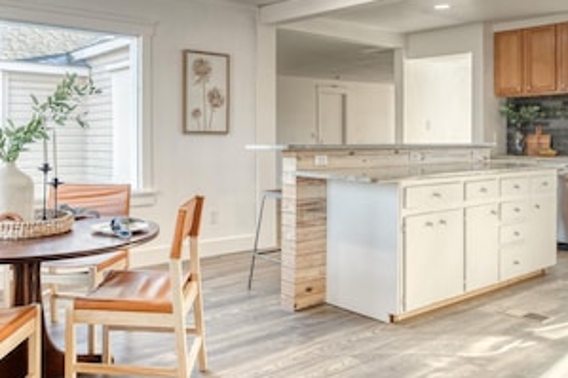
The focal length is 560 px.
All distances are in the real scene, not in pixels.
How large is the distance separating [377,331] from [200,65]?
2.79m

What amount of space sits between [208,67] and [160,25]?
59 centimetres

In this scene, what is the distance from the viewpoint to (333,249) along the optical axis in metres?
3.80

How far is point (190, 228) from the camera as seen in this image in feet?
8.11

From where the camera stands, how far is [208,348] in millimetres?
3047

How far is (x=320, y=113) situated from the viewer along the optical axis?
411 inches

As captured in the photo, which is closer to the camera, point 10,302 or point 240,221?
point 10,302

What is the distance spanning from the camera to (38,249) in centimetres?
207

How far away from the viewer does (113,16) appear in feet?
14.3

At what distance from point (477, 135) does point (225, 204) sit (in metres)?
2.93

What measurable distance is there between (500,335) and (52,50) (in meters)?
3.95

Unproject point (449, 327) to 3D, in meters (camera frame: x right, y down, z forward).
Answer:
(0.93, 0.77, 3.50)

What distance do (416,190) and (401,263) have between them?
0.43 m

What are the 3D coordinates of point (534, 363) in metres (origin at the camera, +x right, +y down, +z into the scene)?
(1.19, 0.82, 3.02)

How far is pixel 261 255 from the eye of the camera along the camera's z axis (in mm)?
5026

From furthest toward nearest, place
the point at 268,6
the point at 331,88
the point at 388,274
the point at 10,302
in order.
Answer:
the point at 331,88 > the point at 268,6 > the point at 388,274 > the point at 10,302

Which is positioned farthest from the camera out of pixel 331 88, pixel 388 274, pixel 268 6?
pixel 331 88

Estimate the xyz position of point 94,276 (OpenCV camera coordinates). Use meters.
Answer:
(-0.96, 0.43, 2.80)

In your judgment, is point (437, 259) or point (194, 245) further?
point (437, 259)

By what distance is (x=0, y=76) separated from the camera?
4.16 metres

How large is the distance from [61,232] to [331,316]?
1.86 metres

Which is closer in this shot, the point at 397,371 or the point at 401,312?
the point at 397,371

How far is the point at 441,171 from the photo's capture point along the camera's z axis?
3926 millimetres
